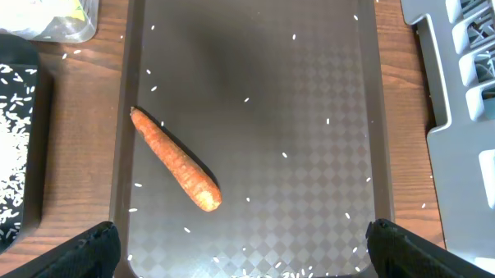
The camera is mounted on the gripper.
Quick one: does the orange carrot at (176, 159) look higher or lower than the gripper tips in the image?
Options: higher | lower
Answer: higher
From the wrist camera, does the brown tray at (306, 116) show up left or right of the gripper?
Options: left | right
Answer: right
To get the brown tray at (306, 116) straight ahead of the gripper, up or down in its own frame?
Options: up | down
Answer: down
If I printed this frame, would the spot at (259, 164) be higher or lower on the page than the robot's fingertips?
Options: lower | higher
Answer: higher
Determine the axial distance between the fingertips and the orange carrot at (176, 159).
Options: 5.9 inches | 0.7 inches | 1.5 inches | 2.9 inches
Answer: 5.9 inches
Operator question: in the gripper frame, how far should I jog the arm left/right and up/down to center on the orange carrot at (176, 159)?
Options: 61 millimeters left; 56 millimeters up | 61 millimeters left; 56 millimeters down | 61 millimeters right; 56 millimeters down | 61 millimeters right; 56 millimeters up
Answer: 61 millimeters left; 56 millimeters down
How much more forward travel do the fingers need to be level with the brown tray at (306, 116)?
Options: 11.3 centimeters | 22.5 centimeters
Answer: 22.5 centimeters
